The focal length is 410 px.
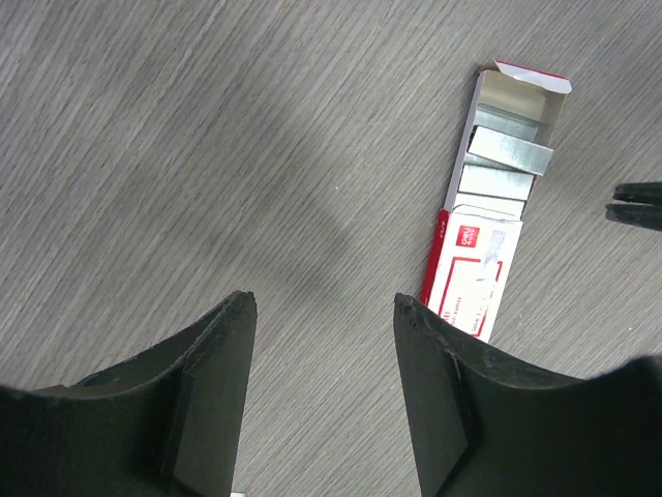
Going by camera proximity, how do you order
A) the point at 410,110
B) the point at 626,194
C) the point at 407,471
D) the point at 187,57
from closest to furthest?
the point at 626,194 → the point at 187,57 → the point at 410,110 → the point at 407,471

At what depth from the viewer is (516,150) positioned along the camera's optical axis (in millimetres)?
180

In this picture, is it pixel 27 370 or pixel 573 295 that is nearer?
pixel 27 370

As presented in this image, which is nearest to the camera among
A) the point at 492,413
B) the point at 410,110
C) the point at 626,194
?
the point at 492,413

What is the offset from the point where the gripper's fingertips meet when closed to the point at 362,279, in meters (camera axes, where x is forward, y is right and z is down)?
(0.050, 0.018, -0.004)

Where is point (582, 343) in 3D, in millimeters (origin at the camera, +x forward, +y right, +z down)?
(236, 147, 54)

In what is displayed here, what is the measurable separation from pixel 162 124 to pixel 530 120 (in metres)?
0.158

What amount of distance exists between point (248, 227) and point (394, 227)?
6.8cm

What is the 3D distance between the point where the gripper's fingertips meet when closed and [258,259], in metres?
0.051

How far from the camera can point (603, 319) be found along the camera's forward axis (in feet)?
0.763

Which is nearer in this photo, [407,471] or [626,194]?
[626,194]

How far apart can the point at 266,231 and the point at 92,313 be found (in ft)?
0.285

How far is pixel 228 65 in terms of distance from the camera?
0.160 meters

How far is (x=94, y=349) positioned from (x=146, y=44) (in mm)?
135

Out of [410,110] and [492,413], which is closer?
[492,413]

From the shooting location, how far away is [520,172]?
18.6 cm

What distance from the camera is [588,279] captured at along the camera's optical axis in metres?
0.222

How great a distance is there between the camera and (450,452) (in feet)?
0.269

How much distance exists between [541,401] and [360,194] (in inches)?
5.71

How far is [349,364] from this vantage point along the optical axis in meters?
0.214

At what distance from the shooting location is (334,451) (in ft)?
0.757

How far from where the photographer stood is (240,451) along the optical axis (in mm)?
220

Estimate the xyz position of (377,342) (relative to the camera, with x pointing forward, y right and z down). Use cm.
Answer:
(21.2, 2.4, 4.8)

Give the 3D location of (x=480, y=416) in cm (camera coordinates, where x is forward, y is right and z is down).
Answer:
(6.7, 2.4, 2.7)

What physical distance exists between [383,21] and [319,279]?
4.51 inches

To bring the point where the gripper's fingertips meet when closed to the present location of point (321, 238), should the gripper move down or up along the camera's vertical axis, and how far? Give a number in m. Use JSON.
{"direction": "up", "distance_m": 0.024}

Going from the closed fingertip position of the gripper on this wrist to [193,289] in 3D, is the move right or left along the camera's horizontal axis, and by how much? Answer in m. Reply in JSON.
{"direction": "left", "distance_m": 0.060}
